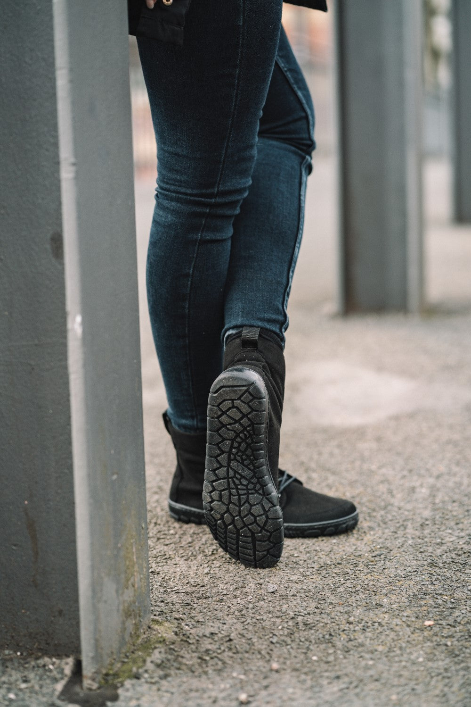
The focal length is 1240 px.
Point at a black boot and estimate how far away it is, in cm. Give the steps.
Position in the image: (245, 450)
Edge pixels: (243, 562), (249, 327)
Size in the image = √((249 - 243)² + (562 - 327)²) = 235 px
Physical size ≈ 29.0 cm
Depth = focal length · physical size / size in the image = 1240 · 29.0 / 235 = 153.0 cm
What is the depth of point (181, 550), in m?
1.737
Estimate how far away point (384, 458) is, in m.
2.148
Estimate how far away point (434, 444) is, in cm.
222.3
